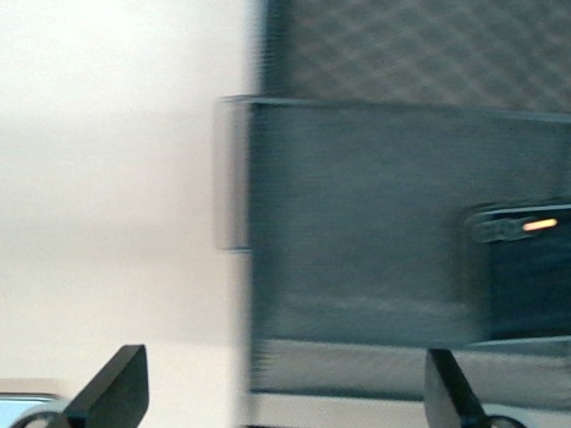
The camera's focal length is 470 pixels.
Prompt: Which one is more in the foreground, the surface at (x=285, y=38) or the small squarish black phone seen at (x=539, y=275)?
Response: small squarish black phone seen at (x=539, y=275)

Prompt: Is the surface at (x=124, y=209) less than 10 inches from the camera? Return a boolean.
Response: False

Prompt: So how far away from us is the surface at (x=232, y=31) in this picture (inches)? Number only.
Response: 14.4

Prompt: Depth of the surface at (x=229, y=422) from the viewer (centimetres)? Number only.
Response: 48.7

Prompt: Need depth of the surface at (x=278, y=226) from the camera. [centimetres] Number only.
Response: 40.4

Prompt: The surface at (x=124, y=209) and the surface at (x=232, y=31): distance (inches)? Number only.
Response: 7.1

